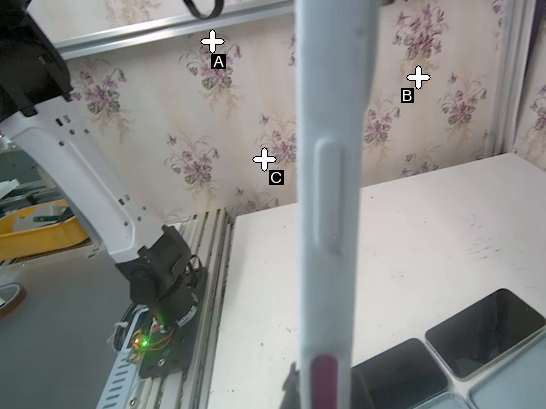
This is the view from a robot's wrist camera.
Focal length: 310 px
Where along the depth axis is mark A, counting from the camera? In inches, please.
25.7 in, roughly.
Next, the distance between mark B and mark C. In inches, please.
roughly 15.9 in
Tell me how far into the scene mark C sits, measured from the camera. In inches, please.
I'd estimate 30.4 in.
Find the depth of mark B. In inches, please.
27.0 in from the camera.
